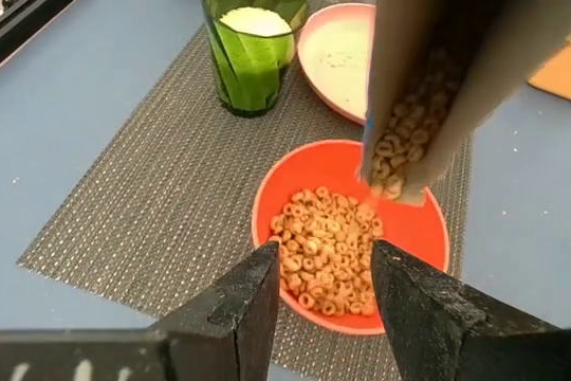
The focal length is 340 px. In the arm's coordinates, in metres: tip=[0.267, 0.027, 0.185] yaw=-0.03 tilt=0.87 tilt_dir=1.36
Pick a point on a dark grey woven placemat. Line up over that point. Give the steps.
Dark grey woven placemat: at (145, 234)
Going straight down, the gripper lands at: (265, 330)
Gap right in the picture ≈ -0.104 m
Gap up in the picture ≈ 0.072 m
Picture right, in the arm's axes = (cos(yaw), sin(yaw)) = (cos(-0.03), sin(-0.03)) = (1.000, -0.030)
Picture up, in the arm's axes = (-sin(yaw), cos(yaw)) = (0.030, 1.000)
Move = gap right · picture right + gap up · picture up = -0.104 · (1.000, -0.030) + 0.072 · (0.030, 1.000) = (-0.102, 0.075) m
New position = tip + move = (0.267, 0.027) + (-0.102, 0.075) = (0.165, 0.102) m
Distance to move = √((-0.102)² + 0.075²) = 0.127 m
Already lined up (within 0.02 m)? 0.127 ≥ 0.02, so no
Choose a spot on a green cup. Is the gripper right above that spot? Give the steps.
Green cup: at (253, 54)
Going straight down, the gripper lands at: (265, 330)
Gap right in the picture ≈ -0.031 m
Gap up in the picture ≈ 0.196 m
Picture right, in the arm's axes = (cos(yaw), sin(yaw)) = (cos(-0.03), sin(-0.03)) = (1.000, -0.030)
Picture up, in the arm's axes = (-sin(yaw), cos(yaw)) = (0.030, 1.000)
Move = gap right · picture right + gap up · picture up = -0.031 · (1.000, -0.030) + 0.196 · (0.030, 1.000) = (-0.025, 0.197) m
New position = tip + move = (0.267, 0.027) + (-0.025, 0.197) = (0.242, 0.224) m
Distance to move = √((-0.025)² + 0.197²) = 0.199 m
Lined up (within 0.02 m)? 0.199 ≥ 0.02, so no
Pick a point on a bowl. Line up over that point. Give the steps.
Bowl: at (324, 163)
Going straight down, the gripper lands at: (265, 330)
Gap right in the picture ≈ 0.037 m
Gap up in the picture ≈ 0.127 m
Picture right, in the arm's axes = (cos(yaw), sin(yaw)) = (cos(-0.03), sin(-0.03)) = (1.000, -0.030)
Picture up, in the arm's axes = (-sin(yaw), cos(yaw)) = (0.030, 1.000)
Move = gap right · picture right + gap up · picture up = 0.037 · (1.000, -0.030) + 0.127 · (0.030, 1.000) = (0.041, 0.126) m
New position = tip + move = (0.267, 0.027) + (0.041, 0.126) = (0.308, 0.153) m
Distance to move = √(0.041² + 0.126²) = 0.133 m
Already lined up (within 0.02 m)? 0.133 ≥ 0.02, so no
